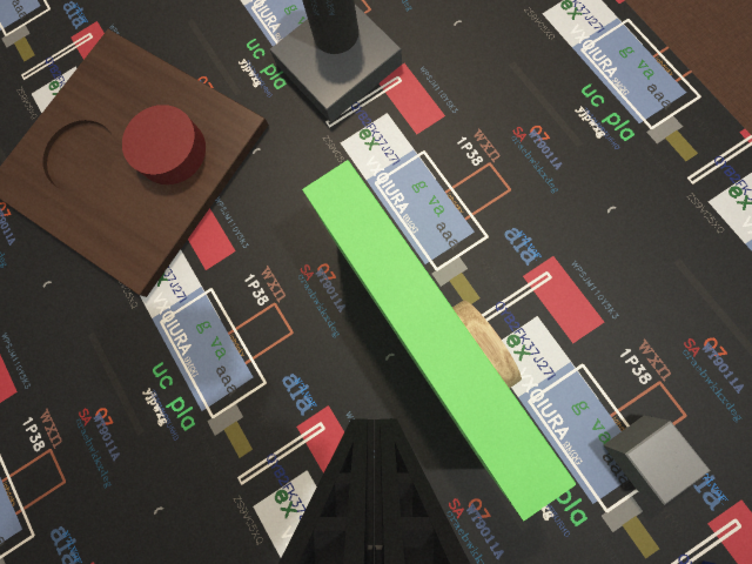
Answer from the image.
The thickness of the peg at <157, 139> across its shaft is 50 mm.
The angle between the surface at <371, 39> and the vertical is 90°.
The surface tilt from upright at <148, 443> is 90°.
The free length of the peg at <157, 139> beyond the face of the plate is 17 mm.
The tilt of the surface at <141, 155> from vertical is 90°.
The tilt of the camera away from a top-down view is 12°.
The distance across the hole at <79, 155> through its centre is 54 mm.
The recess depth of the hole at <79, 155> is 4 mm.
